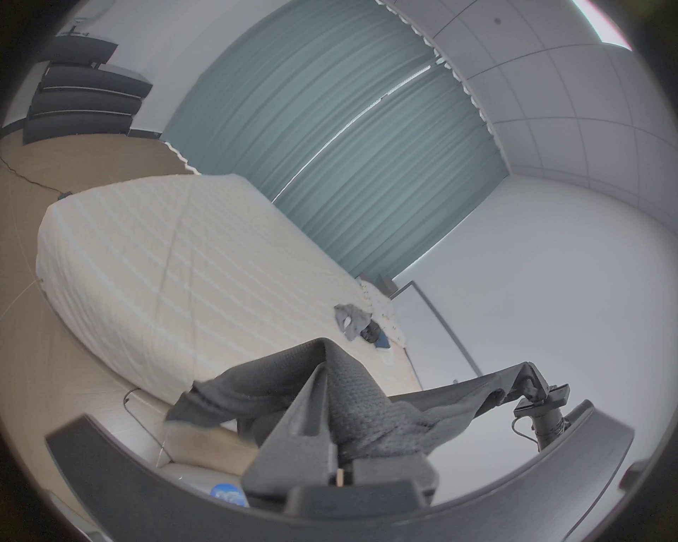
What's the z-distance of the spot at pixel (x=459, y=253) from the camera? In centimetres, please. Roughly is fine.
roughly 176 centimetres
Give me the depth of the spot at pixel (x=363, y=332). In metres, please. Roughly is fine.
roughly 1.07 metres
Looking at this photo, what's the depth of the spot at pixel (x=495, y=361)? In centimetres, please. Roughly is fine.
roughly 90 centimetres
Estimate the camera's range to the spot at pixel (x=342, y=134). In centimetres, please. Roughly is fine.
roughly 152 centimetres
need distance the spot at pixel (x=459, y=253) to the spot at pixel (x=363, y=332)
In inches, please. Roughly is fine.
roughly 58 inches
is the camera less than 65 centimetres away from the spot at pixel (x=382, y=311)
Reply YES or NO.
NO
